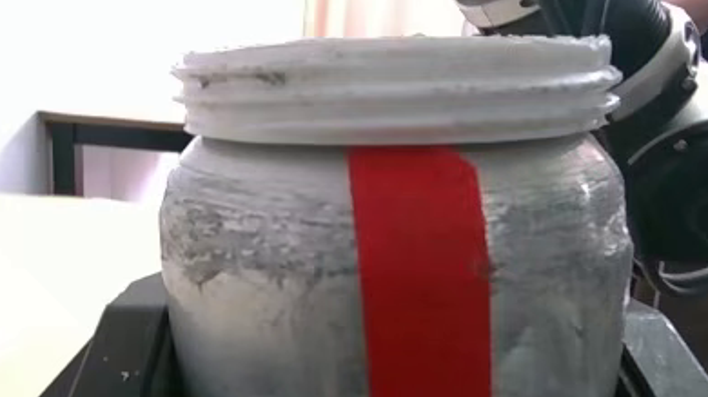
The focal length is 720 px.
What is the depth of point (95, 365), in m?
0.07
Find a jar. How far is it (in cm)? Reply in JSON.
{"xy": [394, 350], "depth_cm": 5.9}
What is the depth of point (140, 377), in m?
0.07
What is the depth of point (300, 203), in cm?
6.0
